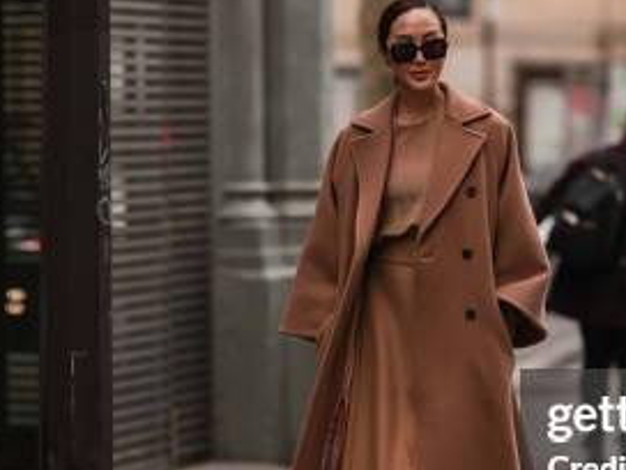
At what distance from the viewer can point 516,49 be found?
4334 centimetres

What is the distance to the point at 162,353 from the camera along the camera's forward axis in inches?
537

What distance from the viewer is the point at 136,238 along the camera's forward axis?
44.2 ft

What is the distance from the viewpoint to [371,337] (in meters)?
8.30

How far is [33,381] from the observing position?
13942 millimetres

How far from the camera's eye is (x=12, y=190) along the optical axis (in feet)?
45.4

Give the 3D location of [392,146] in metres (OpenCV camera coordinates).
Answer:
(0.22, -0.24, 8.36)

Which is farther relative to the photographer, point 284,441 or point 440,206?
point 284,441

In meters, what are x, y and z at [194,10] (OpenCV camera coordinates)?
(-0.54, -1.03, 14.04)

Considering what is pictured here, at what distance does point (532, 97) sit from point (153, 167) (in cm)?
2965

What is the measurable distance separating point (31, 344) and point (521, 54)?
29.9m

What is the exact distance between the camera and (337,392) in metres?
8.31

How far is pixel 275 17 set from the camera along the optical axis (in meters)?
14.5

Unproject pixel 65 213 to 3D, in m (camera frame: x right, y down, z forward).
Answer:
(-0.68, -0.06, 8.41)

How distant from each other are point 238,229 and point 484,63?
28871 millimetres

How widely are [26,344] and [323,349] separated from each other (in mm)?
5763

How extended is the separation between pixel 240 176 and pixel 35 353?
4.22 ft

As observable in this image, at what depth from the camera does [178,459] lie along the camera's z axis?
13.8 meters

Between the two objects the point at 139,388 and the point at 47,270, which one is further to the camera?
the point at 139,388

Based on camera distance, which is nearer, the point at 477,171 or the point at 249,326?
the point at 477,171

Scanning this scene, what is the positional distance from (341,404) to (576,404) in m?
4.93
